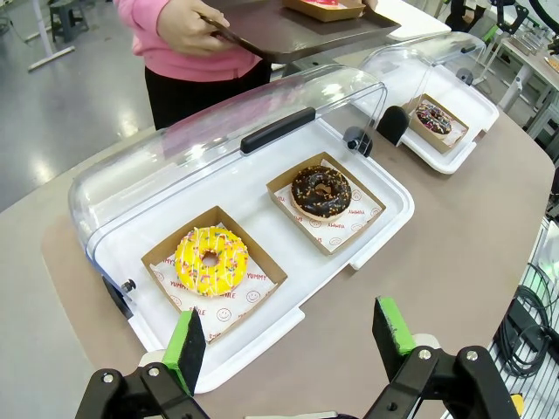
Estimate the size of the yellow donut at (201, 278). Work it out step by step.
True size ≈ 9.3 cm
Edges: (175, 261), (247, 261)
Size in pixels = 247 − 175 = 72 px
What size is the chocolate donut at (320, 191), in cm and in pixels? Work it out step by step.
True size ≈ 9.2 cm
Edges: (292, 192), (350, 192)
Size in pixels = 350 − 292 = 58 px
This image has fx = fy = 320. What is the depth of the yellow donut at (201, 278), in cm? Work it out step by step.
Distance = focal length × true size ÷ size in pixels = 320 × 9.3 ÷ 72 = 41.3 cm
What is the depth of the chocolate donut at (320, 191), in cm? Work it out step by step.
Distance = focal length × true size ÷ size in pixels = 320 × 9.2 ÷ 58 = 50.8 cm
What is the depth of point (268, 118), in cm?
32.1
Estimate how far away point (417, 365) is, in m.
0.084
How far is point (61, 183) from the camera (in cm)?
142.6
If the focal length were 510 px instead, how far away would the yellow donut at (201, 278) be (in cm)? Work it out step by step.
Distance = focal length × true size ÷ size in pixels = 510 × 9.3 ÷ 72 = 65.9 cm
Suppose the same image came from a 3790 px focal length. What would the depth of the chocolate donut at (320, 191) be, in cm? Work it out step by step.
Distance = focal length × true size ÷ size in pixels = 3790 × 9.2 ÷ 58 = 601.2 cm
